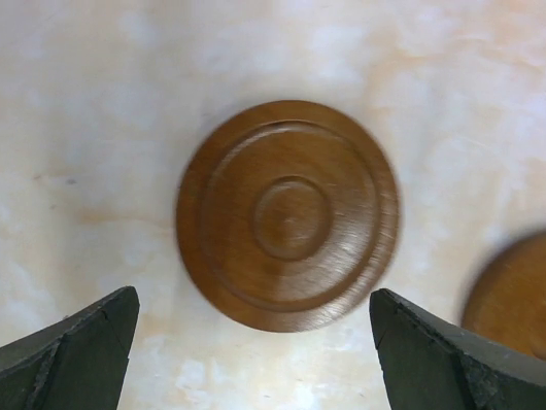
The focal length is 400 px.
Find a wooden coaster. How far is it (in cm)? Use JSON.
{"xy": [285, 218], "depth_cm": 19.0}
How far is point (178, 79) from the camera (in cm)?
17.9
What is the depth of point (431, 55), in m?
0.194
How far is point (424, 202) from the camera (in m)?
0.207
